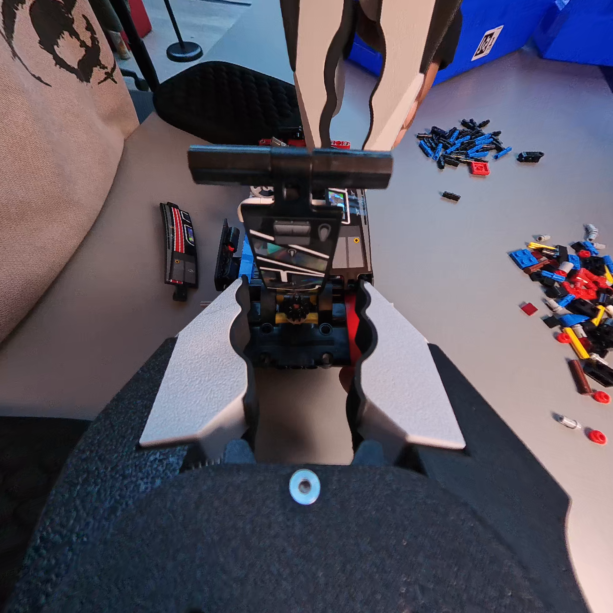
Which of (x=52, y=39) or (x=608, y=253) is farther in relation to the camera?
(x=608, y=253)

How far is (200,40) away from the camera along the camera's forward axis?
1931 mm

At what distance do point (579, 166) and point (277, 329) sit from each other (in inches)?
15.32

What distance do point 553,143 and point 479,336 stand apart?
290 millimetres

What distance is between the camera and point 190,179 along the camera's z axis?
259mm

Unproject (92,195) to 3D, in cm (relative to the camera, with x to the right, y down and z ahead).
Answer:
(-19.0, -9.8, 22.8)

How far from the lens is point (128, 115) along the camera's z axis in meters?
0.28

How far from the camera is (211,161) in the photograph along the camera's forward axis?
0.239ft

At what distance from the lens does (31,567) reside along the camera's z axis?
1.70 inches

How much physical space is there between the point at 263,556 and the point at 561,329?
25.4 centimetres

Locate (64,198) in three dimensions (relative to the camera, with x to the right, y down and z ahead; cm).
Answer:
(-19.2, -8.6, 20.5)

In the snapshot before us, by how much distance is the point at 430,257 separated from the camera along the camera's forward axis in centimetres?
22.4

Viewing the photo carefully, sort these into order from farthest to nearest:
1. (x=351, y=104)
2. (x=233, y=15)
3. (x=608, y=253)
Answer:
(x=233, y=15), (x=351, y=104), (x=608, y=253)

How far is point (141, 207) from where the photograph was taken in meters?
0.24

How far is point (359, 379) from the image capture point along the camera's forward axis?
0.251 ft

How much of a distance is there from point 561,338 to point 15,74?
16.53 inches

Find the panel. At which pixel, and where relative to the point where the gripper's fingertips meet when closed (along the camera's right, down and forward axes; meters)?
[351, 248], offset (0.025, -0.018, -0.008)

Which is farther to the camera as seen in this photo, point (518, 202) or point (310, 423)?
point (518, 202)
